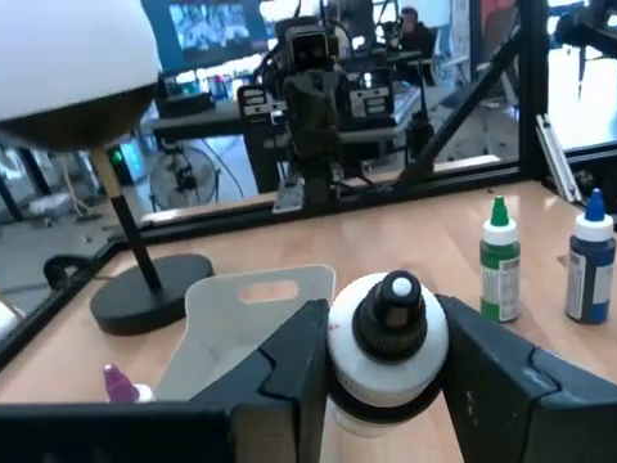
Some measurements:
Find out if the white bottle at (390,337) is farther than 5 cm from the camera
Yes
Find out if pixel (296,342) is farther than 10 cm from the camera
No
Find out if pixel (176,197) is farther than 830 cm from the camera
No
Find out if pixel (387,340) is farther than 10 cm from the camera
No
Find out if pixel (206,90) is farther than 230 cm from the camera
No
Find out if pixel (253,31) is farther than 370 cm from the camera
No
